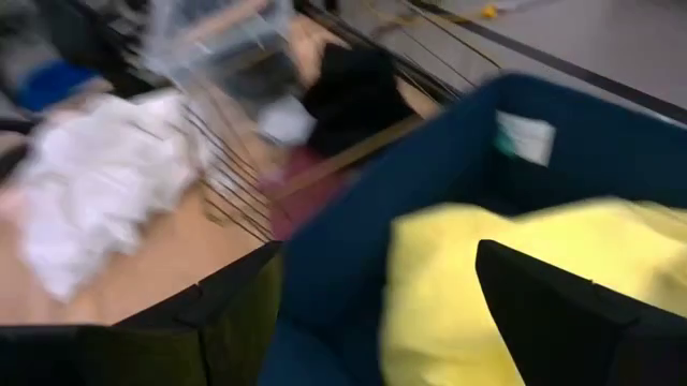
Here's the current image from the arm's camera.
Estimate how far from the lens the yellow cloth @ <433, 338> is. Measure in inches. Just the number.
8.6

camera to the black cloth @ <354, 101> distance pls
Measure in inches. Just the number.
12.8

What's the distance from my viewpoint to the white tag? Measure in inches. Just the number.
11.3

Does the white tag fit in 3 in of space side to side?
Yes

